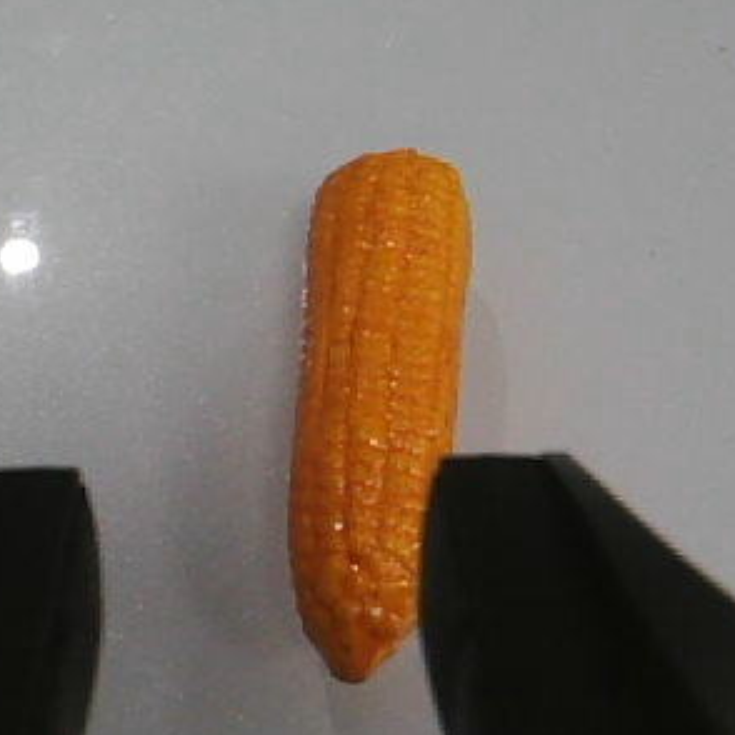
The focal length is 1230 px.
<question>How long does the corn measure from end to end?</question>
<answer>13.4cm.</answer>
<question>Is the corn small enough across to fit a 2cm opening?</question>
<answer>Nope.</answer>
